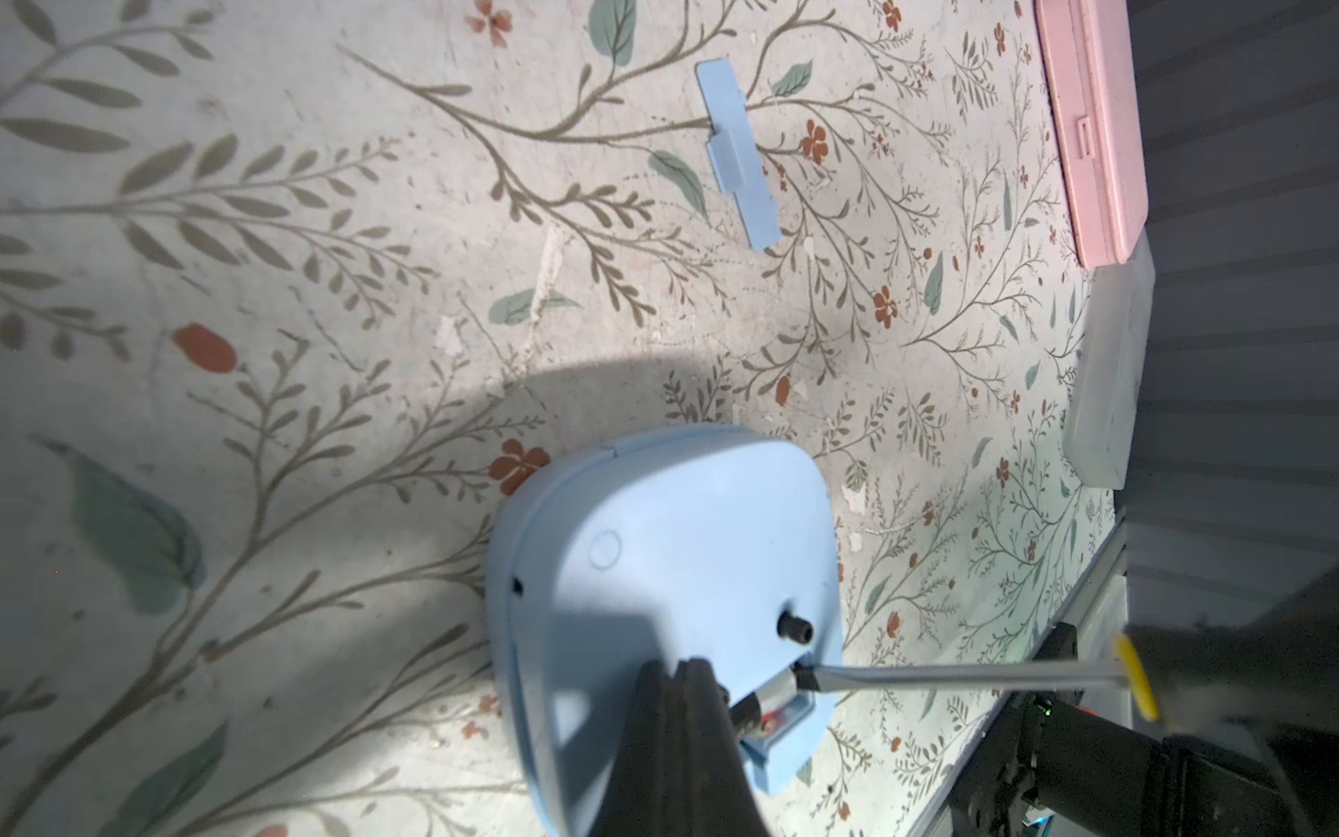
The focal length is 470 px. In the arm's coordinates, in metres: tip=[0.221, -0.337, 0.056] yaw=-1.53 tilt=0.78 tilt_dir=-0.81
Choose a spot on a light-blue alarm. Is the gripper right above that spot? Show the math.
Light-blue alarm: at (667, 552)
Where the gripper would land: (577, 617)
Error right in the picture ≈ -0.001 m
Error up in the picture ≈ 0.026 m
Picture right, in the arm's axes = (cos(yaw), sin(yaw)) = (cos(-1.53), sin(-1.53)) = (0.041, -0.999)
Picture up, in the arm's axes = (-sin(yaw), cos(yaw)) = (0.999, 0.041)
Move = error right × picture right + error up × picture up = -0.001 × (0.041, -0.999) + 0.026 × (0.999, 0.041) = (0.026, 0.002) m
Target = tip + move = (0.221, -0.337) + (0.026, 0.002) = (0.247, -0.335) m
Length of the move = √(0.026² + 0.002²) = 0.026 m
Lined up (within 0.02 m)? 0.026 ≥ 0.02, so no
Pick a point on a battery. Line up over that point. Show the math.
Battery: at (769, 702)
Where the gripper would land: (577, 617)
Error right in the picture ≈ 0.030 m
Error up in the picture ≈ -0.013 m
Picture right, in the arm's axes = (cos(yaw), sin(yaw)) = (cos(-1.53), sin(-1.53)) = (0.041, -0.999)
Picture up, in the arm's axes = (-sin(yaw), cos(yaw)) = (0.999, 0.041)
Move = error right × picture right + error up × picture up = 0.030 × (0.041, -0.999) + (-0.013) × (0.999, 0.041) = (-0.012, -0.031) m
Target = tip + move = (0.221, -0.337) + (-0.012, -0.031) = (0.209, -0.368) m
Length of the move = √((-0.012)² + (-0.031)²) = 0.033 m
Lined up already (within 0.02 m)? 0.033 ≥ 0.02, so no
